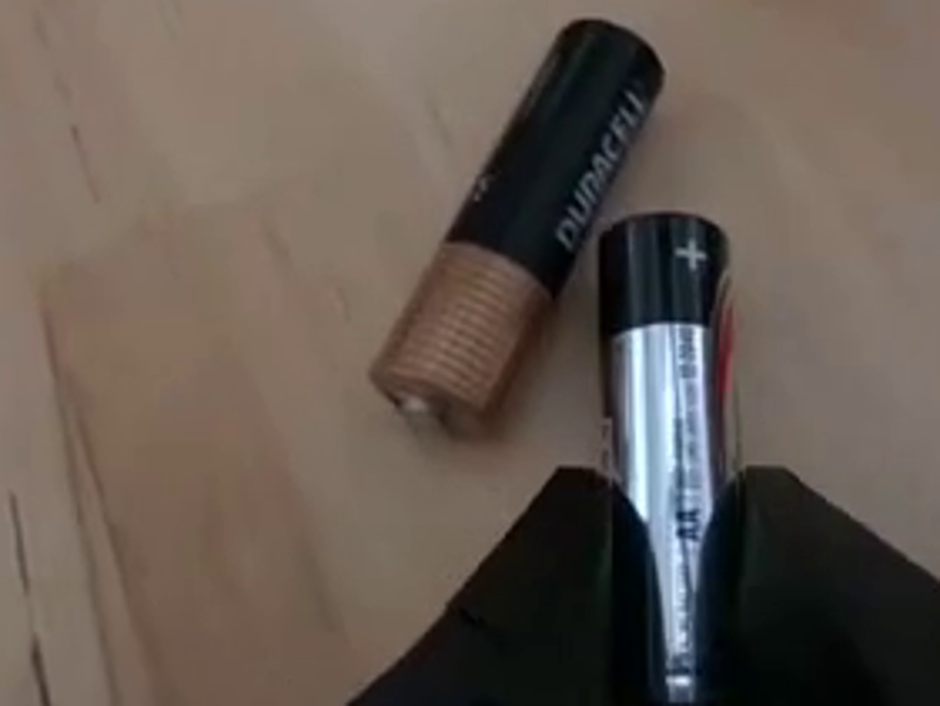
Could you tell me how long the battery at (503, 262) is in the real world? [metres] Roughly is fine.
0.05 meters
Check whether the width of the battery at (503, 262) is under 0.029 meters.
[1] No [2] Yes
2
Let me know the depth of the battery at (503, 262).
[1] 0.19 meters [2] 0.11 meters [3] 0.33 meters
2
